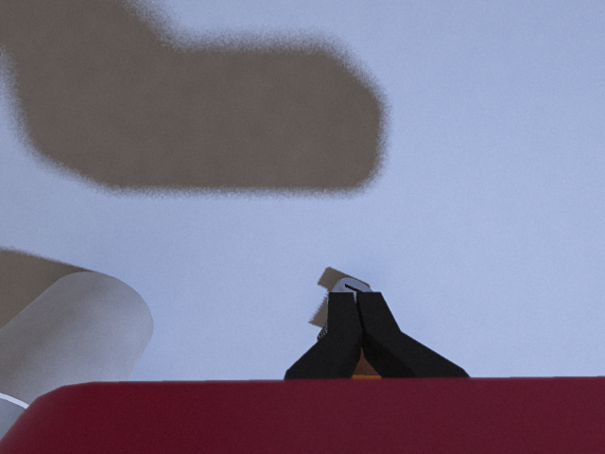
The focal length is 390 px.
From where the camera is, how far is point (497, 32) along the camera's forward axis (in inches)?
7.79

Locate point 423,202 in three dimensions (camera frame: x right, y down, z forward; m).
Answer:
(0.073, -0.015, 0.235)

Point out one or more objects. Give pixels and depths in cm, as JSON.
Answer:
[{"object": "mug", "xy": [71, 340], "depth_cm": 20.7}]

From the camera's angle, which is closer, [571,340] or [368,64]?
[368,64]

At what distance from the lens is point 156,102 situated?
216mm

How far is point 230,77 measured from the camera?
8.25 inches

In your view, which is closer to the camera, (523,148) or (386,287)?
(523,148)

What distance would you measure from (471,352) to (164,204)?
234mm

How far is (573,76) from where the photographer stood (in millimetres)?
205

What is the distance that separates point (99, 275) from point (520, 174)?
270 millimetres

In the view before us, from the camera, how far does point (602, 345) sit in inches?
10.75

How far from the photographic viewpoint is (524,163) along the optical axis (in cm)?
22.4

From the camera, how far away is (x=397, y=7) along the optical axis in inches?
7.66

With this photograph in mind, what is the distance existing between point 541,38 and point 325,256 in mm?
166

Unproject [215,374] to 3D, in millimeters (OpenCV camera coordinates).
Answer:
(-66, 110, 292)

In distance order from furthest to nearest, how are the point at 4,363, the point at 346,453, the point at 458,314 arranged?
the point at 458,314, the point at 4,363, the point at 346,453

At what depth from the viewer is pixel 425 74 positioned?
20.6cm

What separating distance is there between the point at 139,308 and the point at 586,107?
0.293 m
